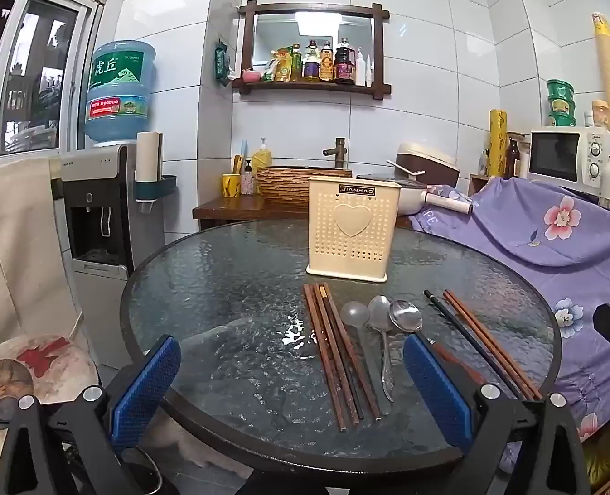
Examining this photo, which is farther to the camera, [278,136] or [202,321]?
[278,136]

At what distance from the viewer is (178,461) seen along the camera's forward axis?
2.186 ft

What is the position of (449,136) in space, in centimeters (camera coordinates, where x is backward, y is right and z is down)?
(-125.8, 77.6, -59.1)

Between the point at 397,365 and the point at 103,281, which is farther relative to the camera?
the point at 103,281

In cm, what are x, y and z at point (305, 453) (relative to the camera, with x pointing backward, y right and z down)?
(-15.4, 0.2, 14.2)

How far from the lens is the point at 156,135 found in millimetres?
752

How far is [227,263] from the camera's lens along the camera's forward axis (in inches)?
19.18

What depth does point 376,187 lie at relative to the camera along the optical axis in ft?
1.295

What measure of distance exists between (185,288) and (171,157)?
800mm

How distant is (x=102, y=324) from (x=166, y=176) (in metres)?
0.673

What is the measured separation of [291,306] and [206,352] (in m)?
0.134

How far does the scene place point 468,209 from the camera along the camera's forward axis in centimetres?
82.8

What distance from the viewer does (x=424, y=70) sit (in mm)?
1153

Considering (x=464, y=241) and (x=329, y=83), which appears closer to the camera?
(x=464, y=241)

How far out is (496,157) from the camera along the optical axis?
1.096 metres

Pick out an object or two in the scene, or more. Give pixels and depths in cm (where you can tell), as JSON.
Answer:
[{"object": "round glass table", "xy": [211, 276]}, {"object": "cream utensil holder", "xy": [350, 231], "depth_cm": 42.4}]

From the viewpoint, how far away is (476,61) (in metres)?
1.090

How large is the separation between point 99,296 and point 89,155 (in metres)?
0.537
